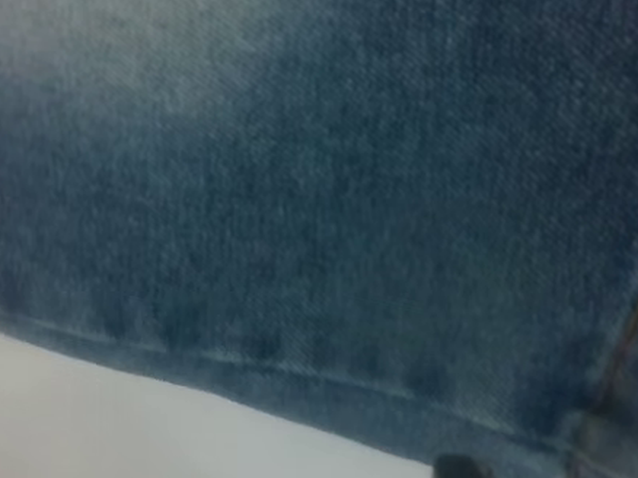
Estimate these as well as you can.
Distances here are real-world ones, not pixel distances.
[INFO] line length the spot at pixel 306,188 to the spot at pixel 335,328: 0.03 metres
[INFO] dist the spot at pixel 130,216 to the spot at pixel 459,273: 0.08 metres
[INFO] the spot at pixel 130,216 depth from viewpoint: 0.20 metres
